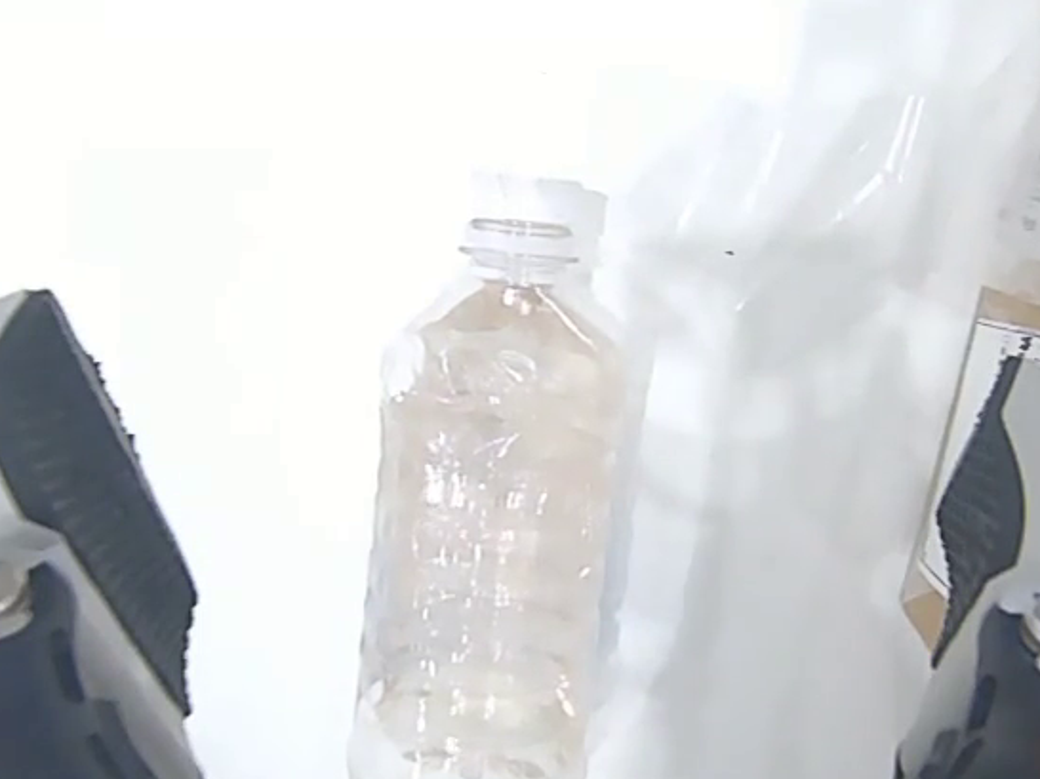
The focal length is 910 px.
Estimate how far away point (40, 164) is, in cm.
28.0
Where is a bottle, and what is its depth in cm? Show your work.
Position in the image: (505, 393)
Endpoints: (376, 507), (607, 528)
Span in pixels = sqrt((607 - 376)**2 + (528 - 507)**2) = 232 px
Actual span ~ 6.9 cm
Depth = focal length * actual span / span in pixels = 910 * 6.9 / 232 = 27.1 cm
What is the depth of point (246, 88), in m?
0.272
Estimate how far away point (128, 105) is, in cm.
27.5
